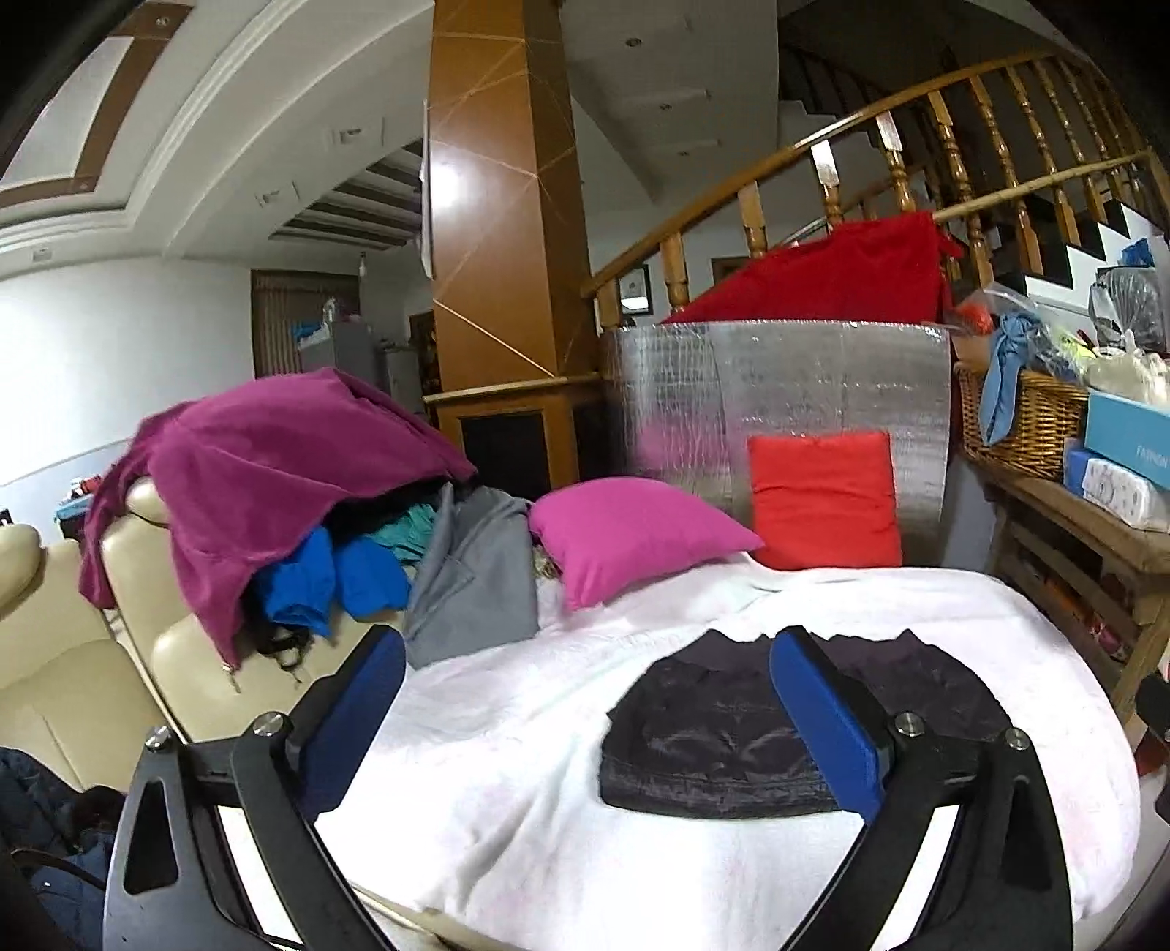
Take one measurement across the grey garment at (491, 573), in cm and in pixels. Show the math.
Real size ~ 25.4 cm
Opposite edges: (413, 582), (536, 569)
Size in the image = sqrt((536 - 413)**2 + (582 - 569)**2) = 124 px
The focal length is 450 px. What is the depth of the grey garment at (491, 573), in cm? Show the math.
Depth = focal length * real size / size in the image = 450 * 25.4 / 124 = 92.2 cm
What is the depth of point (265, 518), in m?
0.560
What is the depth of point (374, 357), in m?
4.134
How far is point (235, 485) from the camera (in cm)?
53.7
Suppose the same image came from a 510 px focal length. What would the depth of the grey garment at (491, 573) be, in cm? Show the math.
Depth = focal length * real size / size in the image = 510 * 25.4 / 124 = 104.5 cm
